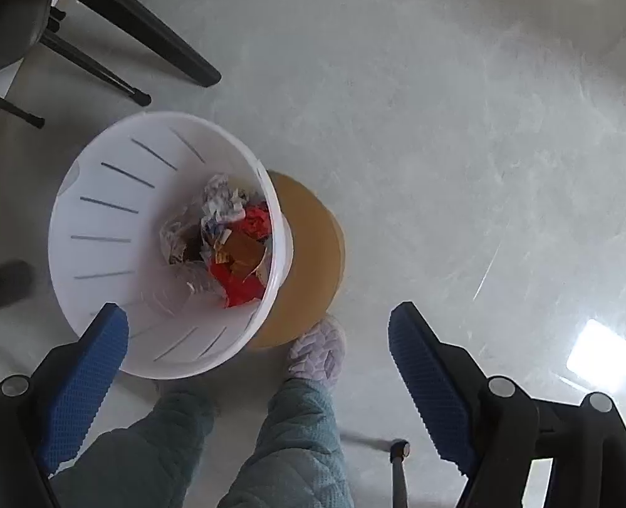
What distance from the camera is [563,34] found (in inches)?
28.92

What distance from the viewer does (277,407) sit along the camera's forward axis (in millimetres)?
679

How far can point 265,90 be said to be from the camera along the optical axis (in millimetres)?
848

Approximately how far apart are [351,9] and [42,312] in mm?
1239

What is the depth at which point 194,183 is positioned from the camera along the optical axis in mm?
476

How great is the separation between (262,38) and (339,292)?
641mm

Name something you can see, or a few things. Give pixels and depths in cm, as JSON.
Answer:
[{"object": "round brown wooden disc", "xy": [314, 246], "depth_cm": 60.7}, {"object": "trash", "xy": [227, 239], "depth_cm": 47.5}, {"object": "slipper", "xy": [317, 348], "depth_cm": 78.9}]

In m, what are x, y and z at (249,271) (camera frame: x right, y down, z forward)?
(-0.078, 0.022, 0.473)

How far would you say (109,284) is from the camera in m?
0.404

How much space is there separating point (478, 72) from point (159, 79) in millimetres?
814

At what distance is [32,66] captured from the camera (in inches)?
38.68

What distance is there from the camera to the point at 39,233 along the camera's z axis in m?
0.966

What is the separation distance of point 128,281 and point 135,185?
0.391 feet

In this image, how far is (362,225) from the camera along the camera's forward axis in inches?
32.41

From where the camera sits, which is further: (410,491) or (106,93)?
(106,93)

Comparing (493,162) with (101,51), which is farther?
(101,51)

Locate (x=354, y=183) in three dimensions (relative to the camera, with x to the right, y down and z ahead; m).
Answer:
(0.092, -0.151, 0.824)
